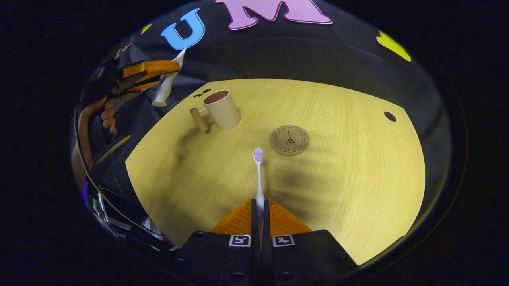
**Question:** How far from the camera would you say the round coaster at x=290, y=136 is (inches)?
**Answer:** 11.5 inches

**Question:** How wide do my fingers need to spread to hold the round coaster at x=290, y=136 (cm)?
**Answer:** 9.0 centimetres

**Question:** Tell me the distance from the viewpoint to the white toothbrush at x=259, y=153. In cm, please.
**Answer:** 18.5 centimetres

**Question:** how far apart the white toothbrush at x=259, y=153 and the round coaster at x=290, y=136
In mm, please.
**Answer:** 138 millimetres

